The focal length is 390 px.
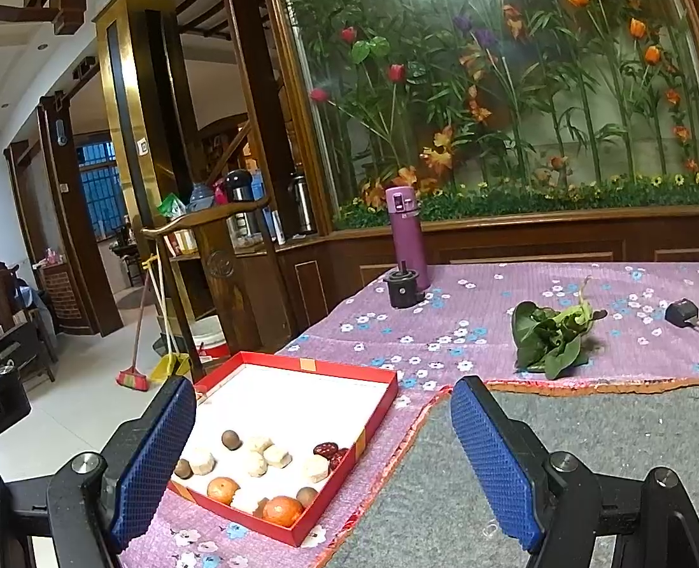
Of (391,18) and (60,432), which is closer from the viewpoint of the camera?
(391,18)

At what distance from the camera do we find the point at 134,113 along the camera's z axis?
2004 millimetres

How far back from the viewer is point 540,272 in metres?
0.792

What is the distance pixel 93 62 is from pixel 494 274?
3490 millimetres

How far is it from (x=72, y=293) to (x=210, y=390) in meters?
3.883

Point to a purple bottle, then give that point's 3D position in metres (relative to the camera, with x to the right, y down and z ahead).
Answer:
(404,234), at (0.116, -0.103, 0.815)

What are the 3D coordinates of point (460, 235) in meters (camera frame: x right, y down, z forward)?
(0.450, -0.192, 1.534)

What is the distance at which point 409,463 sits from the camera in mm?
363

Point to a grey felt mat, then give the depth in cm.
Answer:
[631, 433], 30.7 cm

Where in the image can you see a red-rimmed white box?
(382, 409)

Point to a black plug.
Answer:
(687, 315)

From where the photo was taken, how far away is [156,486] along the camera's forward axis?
8.3 centimetres

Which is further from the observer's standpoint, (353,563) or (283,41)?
(283,41)

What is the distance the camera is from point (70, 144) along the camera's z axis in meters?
3.054

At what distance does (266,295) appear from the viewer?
167.7 centimetres

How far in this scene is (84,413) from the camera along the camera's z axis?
198.2cm

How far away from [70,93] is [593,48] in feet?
13.285

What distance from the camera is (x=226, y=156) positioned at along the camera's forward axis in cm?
219.6

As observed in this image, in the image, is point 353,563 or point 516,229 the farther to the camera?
point 516,229

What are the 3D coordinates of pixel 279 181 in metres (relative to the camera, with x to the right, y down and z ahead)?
(-0.341, -0.505, 1.859)

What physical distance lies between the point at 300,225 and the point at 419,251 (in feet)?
3.938
